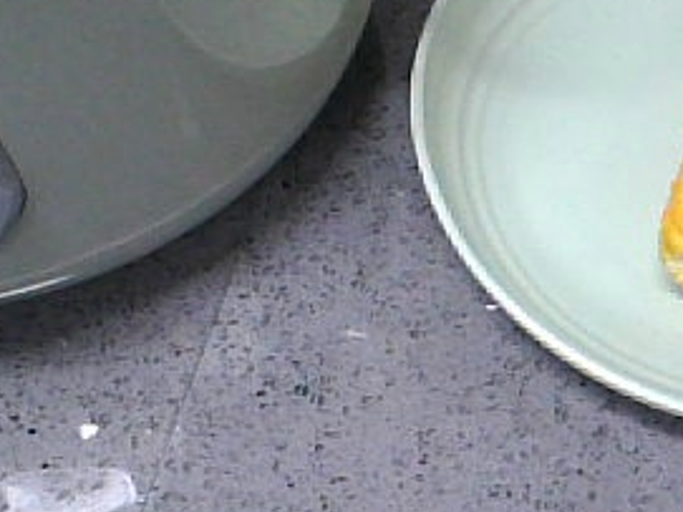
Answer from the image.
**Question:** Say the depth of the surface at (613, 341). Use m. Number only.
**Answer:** 0.318

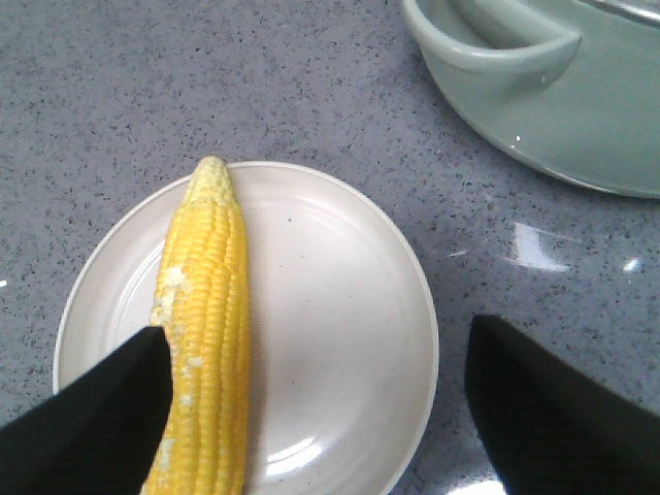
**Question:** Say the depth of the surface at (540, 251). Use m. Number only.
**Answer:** 0.274

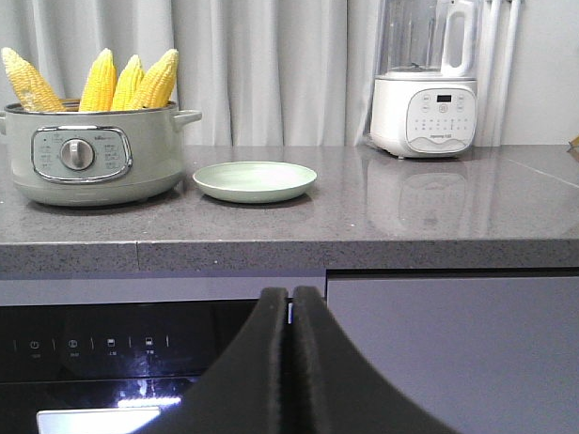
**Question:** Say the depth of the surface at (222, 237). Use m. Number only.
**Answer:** 0.561

